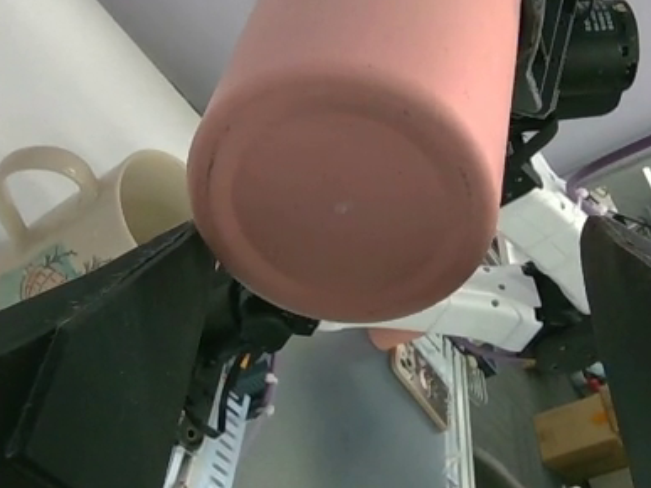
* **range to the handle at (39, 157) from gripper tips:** 0.31 m
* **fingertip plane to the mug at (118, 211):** 0.13 m
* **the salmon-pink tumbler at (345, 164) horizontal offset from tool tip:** 0.01 m to the left
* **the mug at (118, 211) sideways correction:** 0.16 m to the left
